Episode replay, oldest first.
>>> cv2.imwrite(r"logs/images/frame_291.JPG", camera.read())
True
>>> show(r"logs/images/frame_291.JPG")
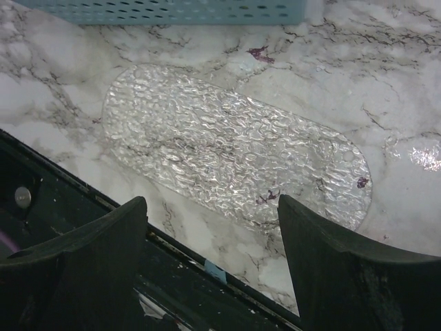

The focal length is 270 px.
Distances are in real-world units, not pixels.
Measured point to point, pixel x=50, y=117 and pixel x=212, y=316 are 312 millimeters apart.
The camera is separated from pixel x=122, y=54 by 302 millimeters.
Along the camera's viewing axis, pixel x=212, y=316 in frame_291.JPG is 286 millimeters out.
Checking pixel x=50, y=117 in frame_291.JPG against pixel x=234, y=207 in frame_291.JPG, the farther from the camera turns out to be pixel x=50, y=117 in frame_291.JPG.
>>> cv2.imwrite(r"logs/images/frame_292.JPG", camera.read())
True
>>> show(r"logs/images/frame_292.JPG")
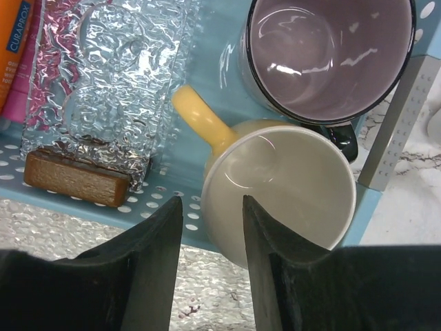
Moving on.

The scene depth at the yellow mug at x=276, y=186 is 188 millimeters.
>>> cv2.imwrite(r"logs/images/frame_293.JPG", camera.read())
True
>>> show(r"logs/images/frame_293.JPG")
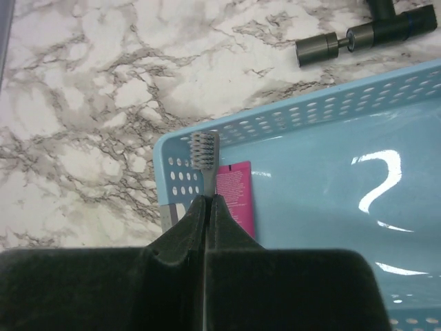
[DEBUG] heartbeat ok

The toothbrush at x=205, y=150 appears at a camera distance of 141 millimeters.
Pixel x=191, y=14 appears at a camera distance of 349 millimeters.
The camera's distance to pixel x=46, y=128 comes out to 412 millimeters.
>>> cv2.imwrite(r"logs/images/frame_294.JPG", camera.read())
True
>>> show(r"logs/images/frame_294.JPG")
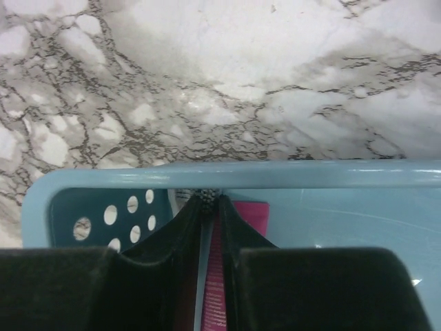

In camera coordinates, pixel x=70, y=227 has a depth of 94 millimeters.
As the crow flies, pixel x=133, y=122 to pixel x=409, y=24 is 151 millimeters.
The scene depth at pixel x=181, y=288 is 76 millimeters.
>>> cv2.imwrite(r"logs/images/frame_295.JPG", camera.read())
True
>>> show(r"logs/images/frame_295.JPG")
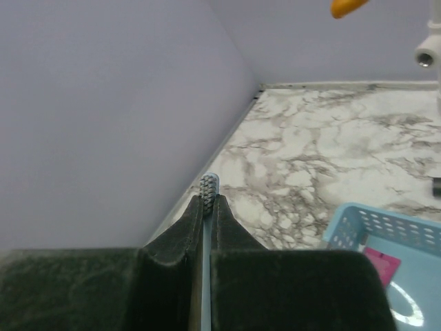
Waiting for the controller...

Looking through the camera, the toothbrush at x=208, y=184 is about 137 millimeters away.
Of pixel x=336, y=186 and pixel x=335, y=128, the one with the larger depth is pixel x=335, y=128.
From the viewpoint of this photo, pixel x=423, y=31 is 451 millimeters away.
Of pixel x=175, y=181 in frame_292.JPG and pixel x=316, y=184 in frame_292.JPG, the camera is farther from pixel x=175, y=181 in frame_292.JPG.
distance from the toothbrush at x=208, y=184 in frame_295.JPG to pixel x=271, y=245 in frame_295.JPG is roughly 392 millimeters
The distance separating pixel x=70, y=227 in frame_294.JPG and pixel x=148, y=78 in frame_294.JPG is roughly 96 millimeters.
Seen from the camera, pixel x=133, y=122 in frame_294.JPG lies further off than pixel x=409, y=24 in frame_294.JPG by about 36 millimeters.
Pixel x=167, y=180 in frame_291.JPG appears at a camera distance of 293 millimeters.
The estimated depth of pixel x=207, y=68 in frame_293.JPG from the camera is 336 millimeters.
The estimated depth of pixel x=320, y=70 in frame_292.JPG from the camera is 217 millimeters.
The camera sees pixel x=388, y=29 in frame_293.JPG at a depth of 252 millimeters.
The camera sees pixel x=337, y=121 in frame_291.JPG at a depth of 234 millimeters.
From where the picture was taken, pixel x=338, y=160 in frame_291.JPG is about 236 millimeters away.
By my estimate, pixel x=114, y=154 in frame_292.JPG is 162 millimeters from the camera.
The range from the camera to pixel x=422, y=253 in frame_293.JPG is 251 millimeters.
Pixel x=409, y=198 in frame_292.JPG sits 256 millimeters from the camera.
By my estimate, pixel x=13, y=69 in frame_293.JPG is 446 millimeters from the camera.
